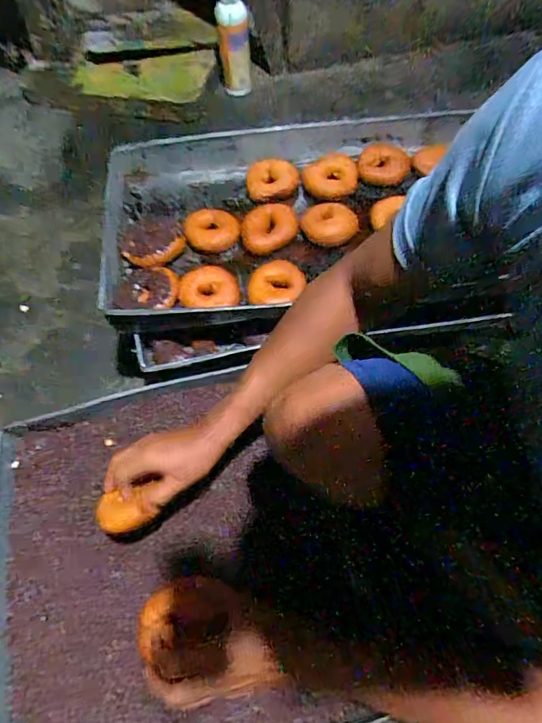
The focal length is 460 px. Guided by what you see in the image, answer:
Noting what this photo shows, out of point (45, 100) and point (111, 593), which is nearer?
point (111, 593)

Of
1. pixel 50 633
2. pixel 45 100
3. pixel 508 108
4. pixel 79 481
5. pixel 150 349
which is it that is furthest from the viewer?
pixel 45 100

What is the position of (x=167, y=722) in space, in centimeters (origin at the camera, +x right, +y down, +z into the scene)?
(-11.9, 41.6, 52.8)

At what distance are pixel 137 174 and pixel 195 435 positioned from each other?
54.8 cm

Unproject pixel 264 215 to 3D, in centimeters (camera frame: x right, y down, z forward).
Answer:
(-1.2, -25.0, 78.0)

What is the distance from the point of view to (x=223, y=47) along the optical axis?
1202mm

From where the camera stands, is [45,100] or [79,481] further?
[45,100]

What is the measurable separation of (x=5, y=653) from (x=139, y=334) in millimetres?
448

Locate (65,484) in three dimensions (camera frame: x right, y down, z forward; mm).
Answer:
(-300, 179, 666)

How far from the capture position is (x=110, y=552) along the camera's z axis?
61.4 centimetres

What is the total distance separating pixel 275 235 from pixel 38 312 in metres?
0.587

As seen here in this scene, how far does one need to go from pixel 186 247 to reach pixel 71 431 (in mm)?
351

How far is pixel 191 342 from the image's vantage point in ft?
2.506

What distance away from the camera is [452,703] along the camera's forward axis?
36.6cm

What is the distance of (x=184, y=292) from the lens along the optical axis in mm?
707

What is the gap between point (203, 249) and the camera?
789 mm

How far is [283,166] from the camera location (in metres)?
0.845

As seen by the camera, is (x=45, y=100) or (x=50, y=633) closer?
(x=50, y=633)

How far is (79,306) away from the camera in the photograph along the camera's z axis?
40.32 inches

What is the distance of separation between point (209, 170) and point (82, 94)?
74.7 centimetres

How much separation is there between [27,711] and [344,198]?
2.814 ft

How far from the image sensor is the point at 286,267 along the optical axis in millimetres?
747

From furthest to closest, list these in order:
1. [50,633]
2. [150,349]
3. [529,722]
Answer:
[150,349] → [50,633] → [529,722]
